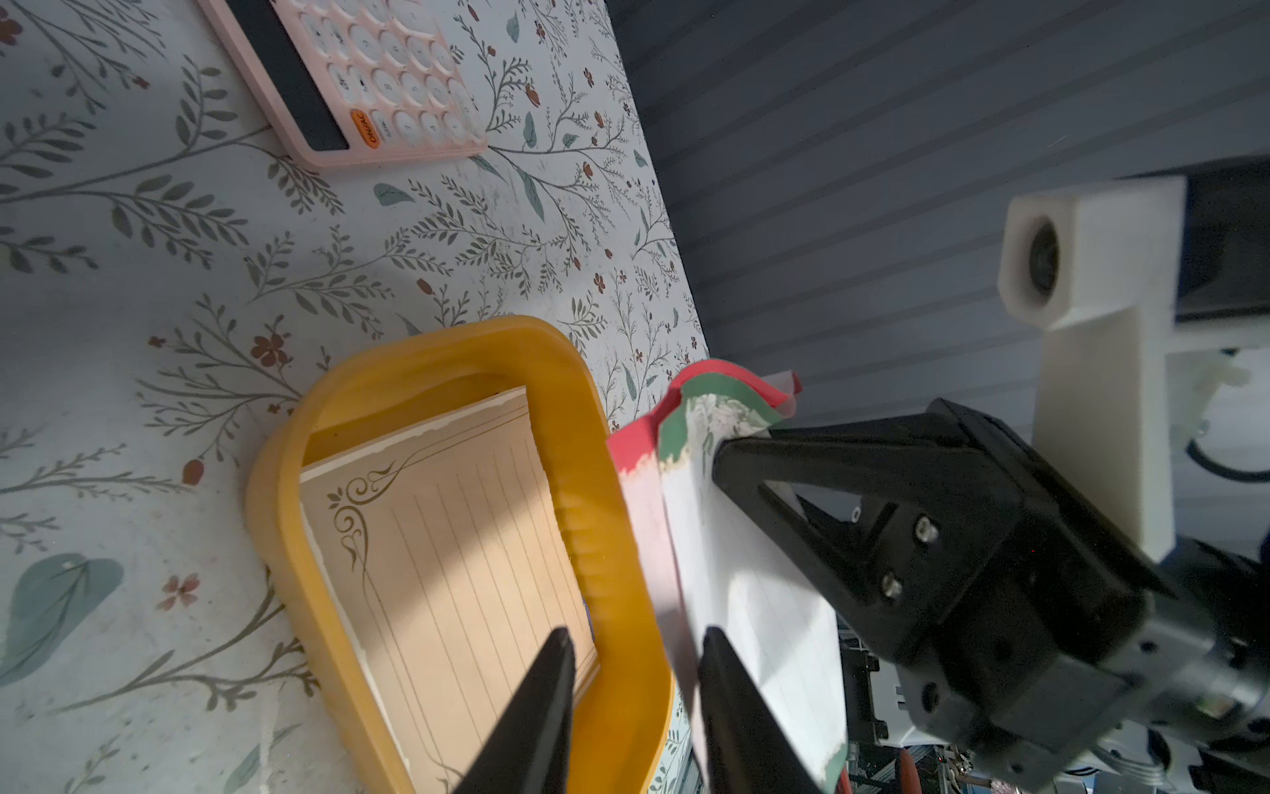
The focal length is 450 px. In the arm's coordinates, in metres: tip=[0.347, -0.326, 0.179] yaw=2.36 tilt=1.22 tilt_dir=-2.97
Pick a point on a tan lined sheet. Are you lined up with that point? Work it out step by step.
Tan lined sheet: pixel (430, 517)
Where the gripper would land if lowered vertically: (292, 627)
Gap right in the image ≈ 0.040 m
Gap up in the image ≈ 0.043 m
Image right, in the arm's axes = (cos(yaw), sin(yaw)) = (cos(2.36), sin(2.36)) = (-0.710, 0.704)
Image up, in the arm's axes = (-sin(yaw), cos(yaw)) = (-0.704, -0.710)
Move = gap right × image right + gap up × image up = 0.040 × (-0.710, 0.704) + 0.043 × (-0.704, -0.710) = (-0.059, -0.002) m
Target = tip + move = (0.347, -0.326) + (-0.059, -0.002) = (0.288, -0.328) m
Length of the move = √((-0.059)² + (-0.002)²) = 0.059 m
Lined up (within 0.02 m)? 0.059 ≥ 0.02, so no
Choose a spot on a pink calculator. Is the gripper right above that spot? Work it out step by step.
Pink calculator: pixel (350, 70)
Where the gripper would land if lowered vertically: (292, 627)
Gap right in the image ≈ -0.045 m (measured in the arm's xy plane; from this camera angle, the point appears right of the landing spot)
Gap up in the image ≈ 0.231 m
Image right, in the arm's axes = (cos(yaw), sin(yaw)) = (cos(2.36), sin(2.36)) = (-0.710, 0.704)
Image up, in the arm's axes = (-sin(yaw), cos(yaw)) = (-0.704, -0.710)
Move = gap right × image right + gap up × image up = -0.045 × (-0.710, 0.704) + 0.231 × (-0.704, -0.710) = (-0.131, -0.196) m
Target = tip + move = (0.347, -0.326) + (-0.131, -0.196) = (0.216, -0.522) m
Length of the move = √((-0.131)² + (-0.196)²) = 0.236 m
Lined up (within 0.02 m)? 0.236 ≥ 0.02, so no
